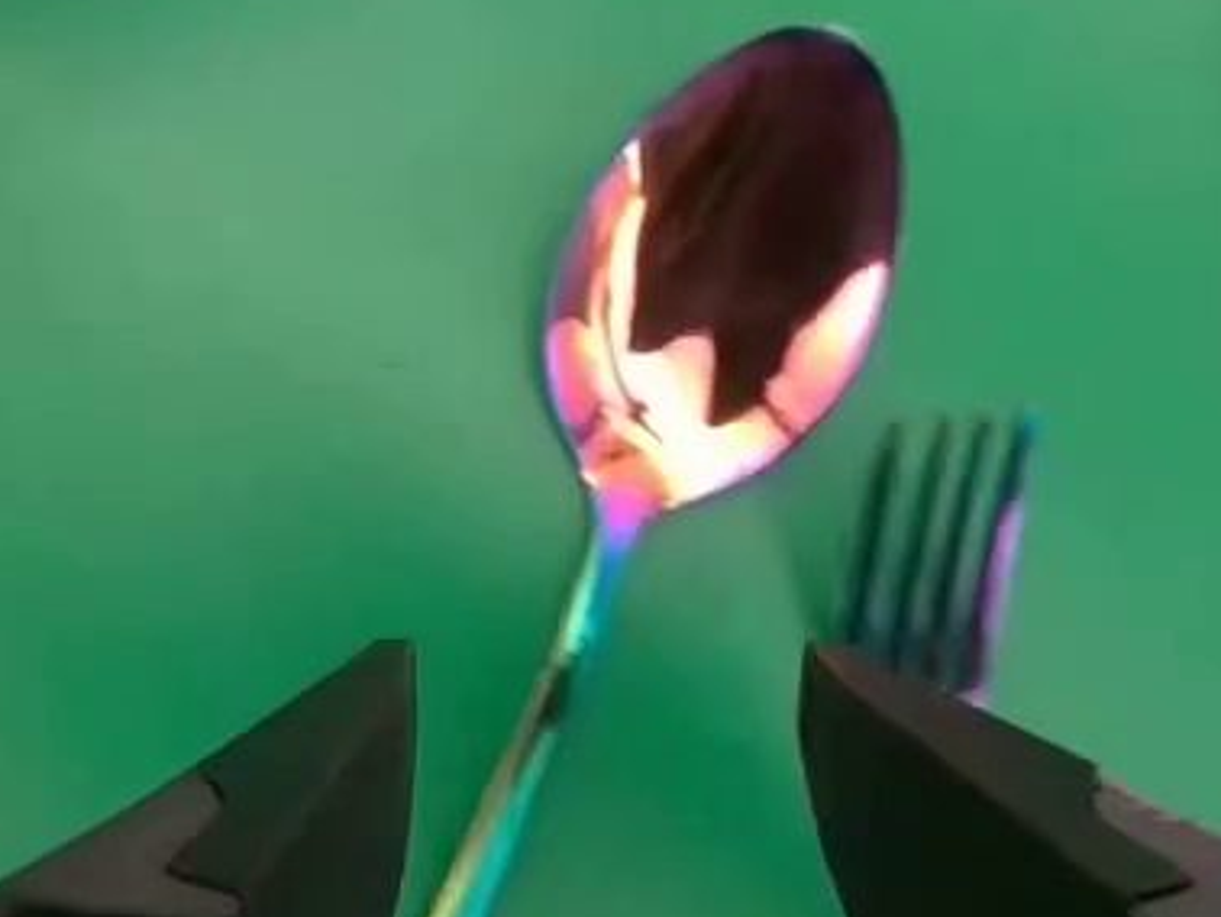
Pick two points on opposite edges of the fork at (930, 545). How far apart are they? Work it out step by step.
True span ≈ 2.3 cm
Edges: (856, 532), (1012, 561)
Span in pixels = sqrt((1012 - 856)^2 + (561 - 532)^2) = 159 px
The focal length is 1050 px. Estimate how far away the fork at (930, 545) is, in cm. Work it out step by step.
Depth = focal length * true span / span in pixels = 1050 * 2.3 / 159 = 15.2 cm
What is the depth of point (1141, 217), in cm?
15.7
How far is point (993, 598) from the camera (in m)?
0.150
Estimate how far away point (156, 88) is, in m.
0.140
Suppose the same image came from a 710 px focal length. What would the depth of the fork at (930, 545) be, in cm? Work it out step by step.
Depth = focal length * true span / span in pixels = 710 * 2.3 / 159 = 10.3 cm
